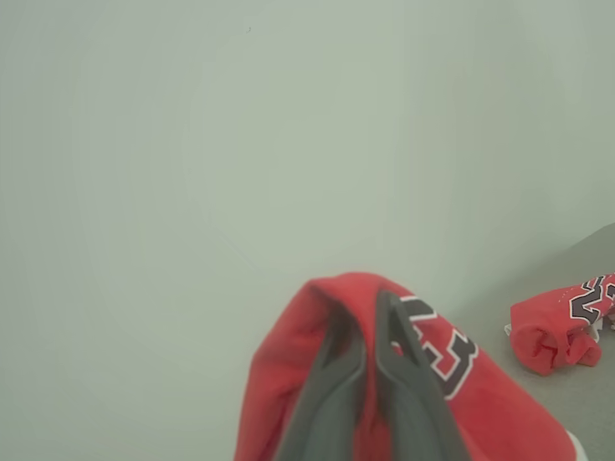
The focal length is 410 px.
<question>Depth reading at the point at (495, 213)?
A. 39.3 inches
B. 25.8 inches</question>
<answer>A</answer>
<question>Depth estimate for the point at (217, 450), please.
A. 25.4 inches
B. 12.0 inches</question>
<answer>A</answer>
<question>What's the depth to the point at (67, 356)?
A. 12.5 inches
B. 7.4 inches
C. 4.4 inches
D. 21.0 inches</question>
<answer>D</answer>
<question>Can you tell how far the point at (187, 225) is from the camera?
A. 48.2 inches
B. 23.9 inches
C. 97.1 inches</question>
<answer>B</answer>
